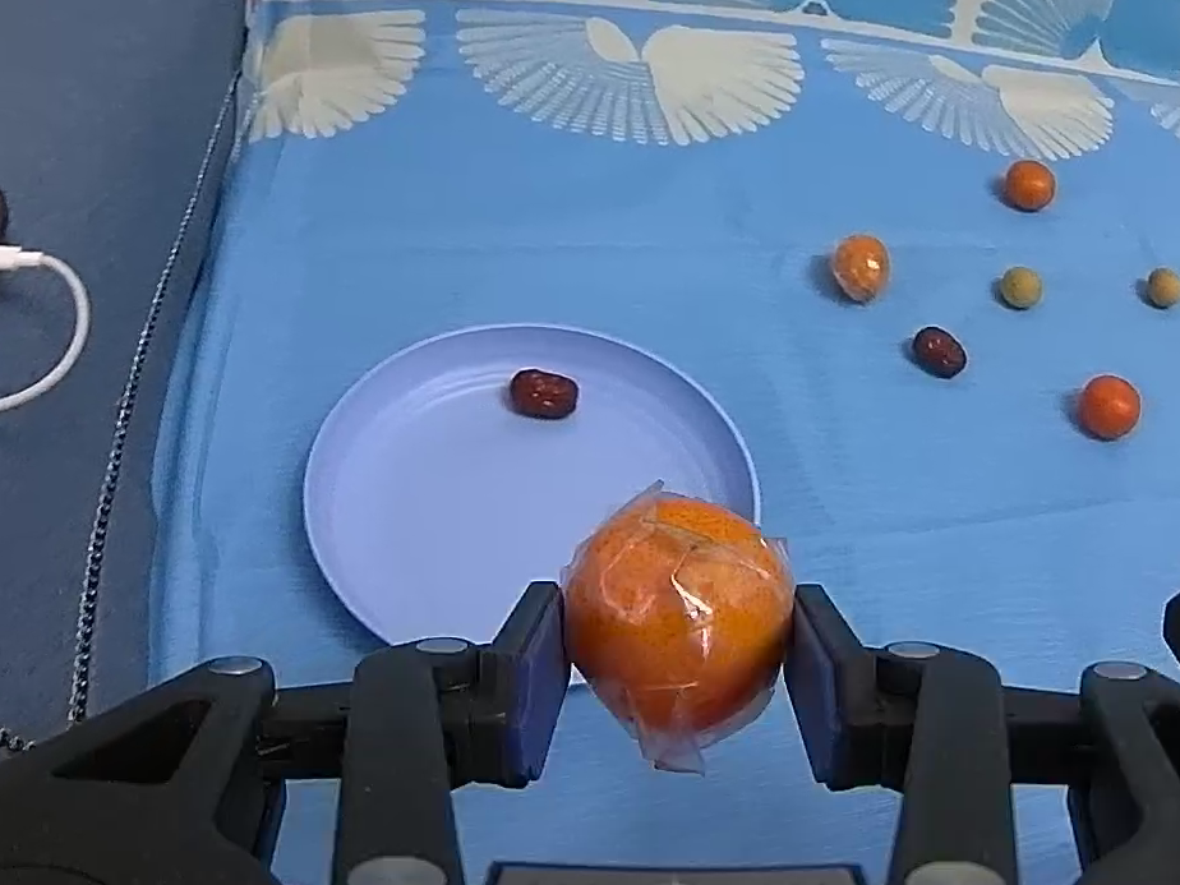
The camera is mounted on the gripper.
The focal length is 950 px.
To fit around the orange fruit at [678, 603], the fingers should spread 34 millimetres.
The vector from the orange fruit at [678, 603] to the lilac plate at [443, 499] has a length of 314 millimetres.
